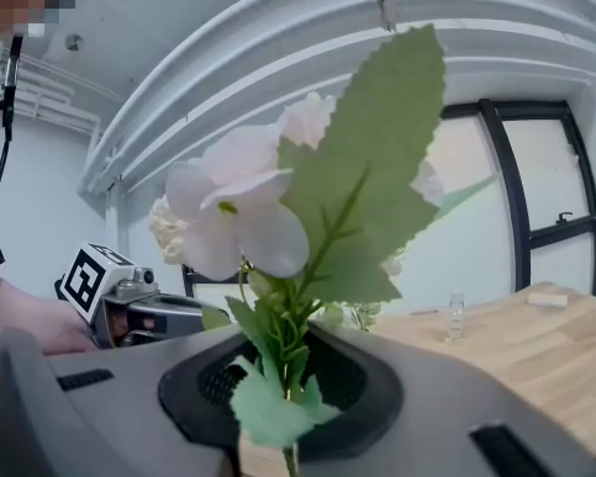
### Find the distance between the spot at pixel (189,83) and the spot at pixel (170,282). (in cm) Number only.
159.5

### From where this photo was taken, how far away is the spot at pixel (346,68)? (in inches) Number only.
31.4

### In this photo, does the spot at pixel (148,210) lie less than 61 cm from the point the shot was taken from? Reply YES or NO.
NO

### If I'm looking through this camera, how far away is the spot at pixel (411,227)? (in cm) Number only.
7.8

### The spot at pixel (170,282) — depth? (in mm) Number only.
1480

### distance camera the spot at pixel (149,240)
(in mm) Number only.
1471

